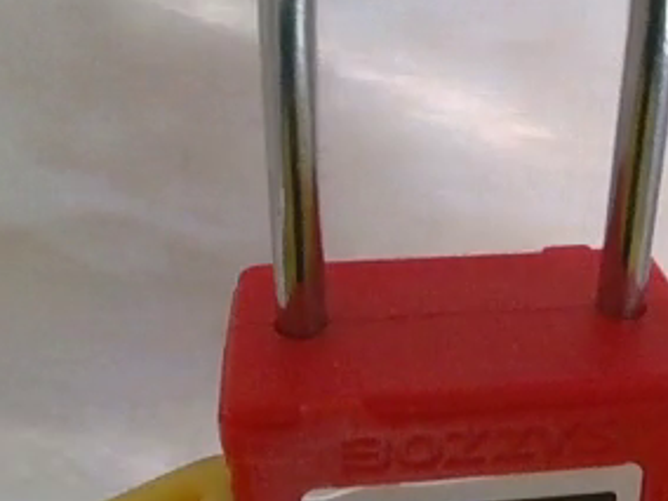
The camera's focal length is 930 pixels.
The range from the camera to the point at (553, 147) is 0.136 m.
Between the padlock at (466, 476) and the point at (130, 102), the one that comes first in depth is the padlock at (466, 476).
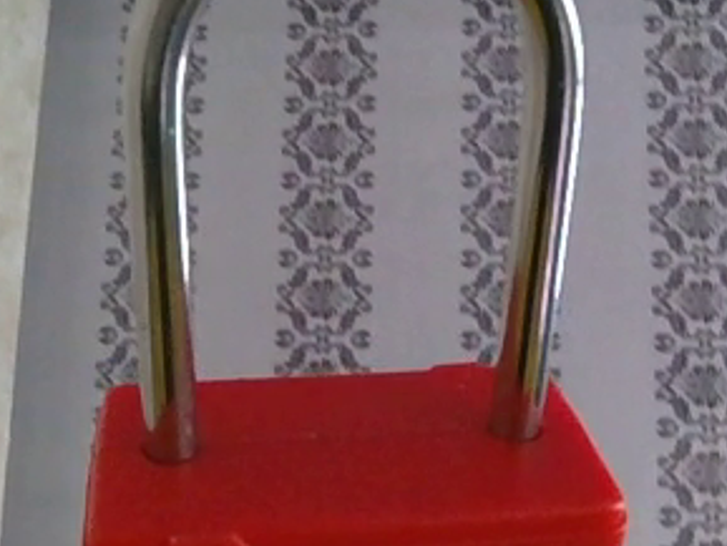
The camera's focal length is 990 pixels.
The range from the camera to the point at (705, 205) is 0.717 m.
Between the point at (441, 310) and the point at (443, 461), the one that comes first in depth is the point at (443, 461).
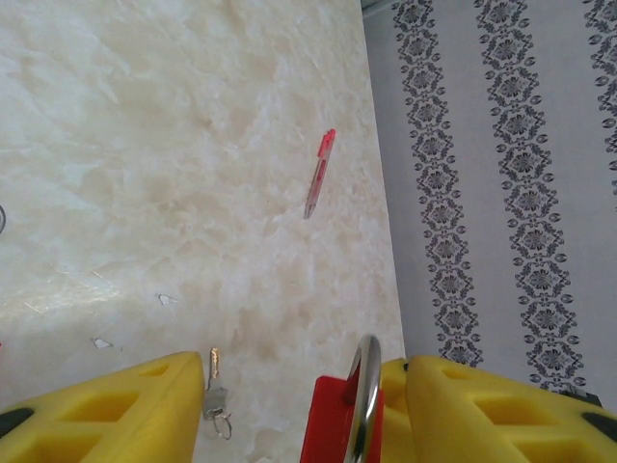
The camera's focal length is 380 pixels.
The range from the camera to the beige marbled table at (145, 145) is 0.275 m.
Between the point at (403, 46) and the small silver key at (214, 388), the one that comes first in depth is the small silver key at (214, 388).
